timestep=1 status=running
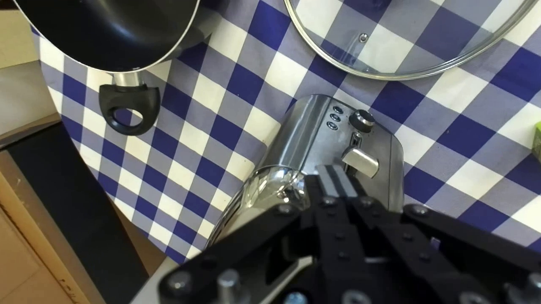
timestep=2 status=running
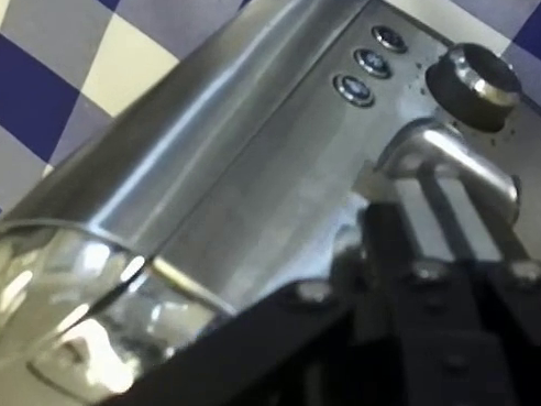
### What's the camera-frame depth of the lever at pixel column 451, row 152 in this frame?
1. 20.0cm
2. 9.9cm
1

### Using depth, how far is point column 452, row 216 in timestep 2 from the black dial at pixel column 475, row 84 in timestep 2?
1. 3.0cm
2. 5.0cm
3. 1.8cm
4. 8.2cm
4

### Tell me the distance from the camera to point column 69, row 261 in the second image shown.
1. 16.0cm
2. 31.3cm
1

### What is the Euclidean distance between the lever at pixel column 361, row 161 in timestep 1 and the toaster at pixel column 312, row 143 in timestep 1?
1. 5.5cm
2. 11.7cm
1

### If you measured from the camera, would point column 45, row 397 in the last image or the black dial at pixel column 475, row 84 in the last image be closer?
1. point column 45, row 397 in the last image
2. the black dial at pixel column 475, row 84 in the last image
1

